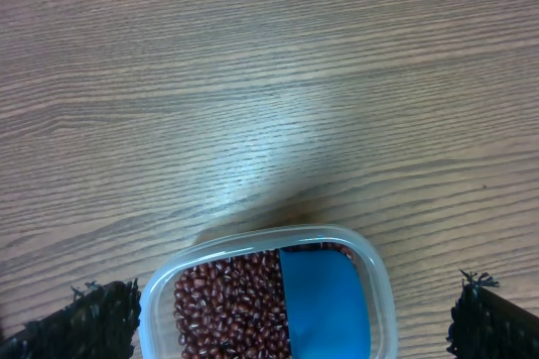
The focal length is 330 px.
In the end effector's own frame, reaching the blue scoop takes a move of 16 mm to the right, 83 mm down and 63 mm forward.
